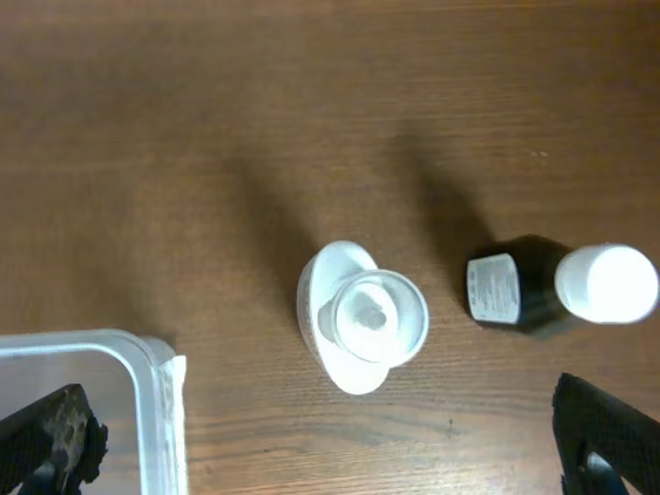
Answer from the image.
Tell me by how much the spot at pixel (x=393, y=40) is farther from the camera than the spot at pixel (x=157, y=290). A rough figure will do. 40 millimetres
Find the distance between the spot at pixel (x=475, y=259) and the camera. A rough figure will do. 272 millimetres
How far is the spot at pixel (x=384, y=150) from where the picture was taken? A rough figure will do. 290 millimetres
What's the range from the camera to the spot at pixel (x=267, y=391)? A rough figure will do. 263 millimetres
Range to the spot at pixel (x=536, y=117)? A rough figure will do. 308 millimetres
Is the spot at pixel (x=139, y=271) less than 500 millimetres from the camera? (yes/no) yes
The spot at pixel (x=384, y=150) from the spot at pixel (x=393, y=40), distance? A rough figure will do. 77 millimetres
